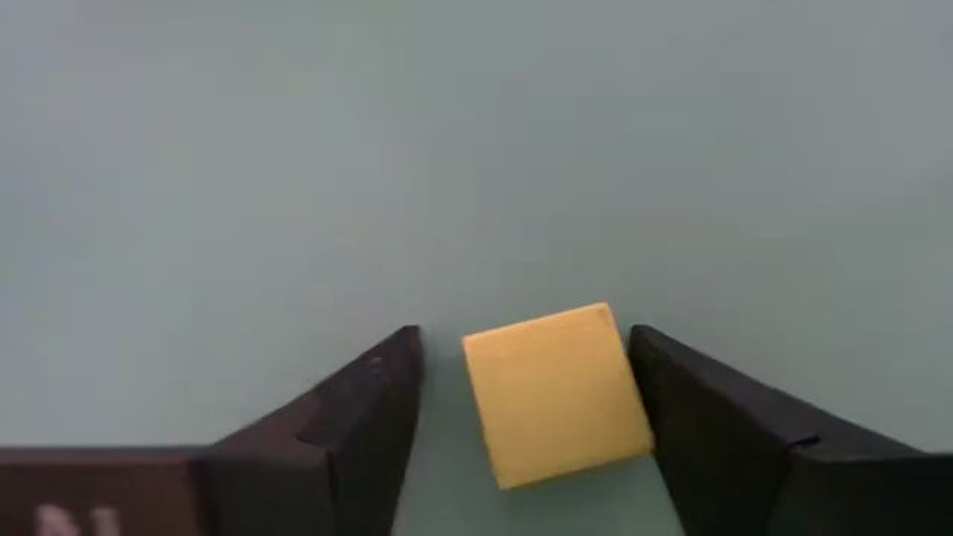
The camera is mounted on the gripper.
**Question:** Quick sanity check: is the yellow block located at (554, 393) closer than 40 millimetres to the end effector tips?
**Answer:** yes

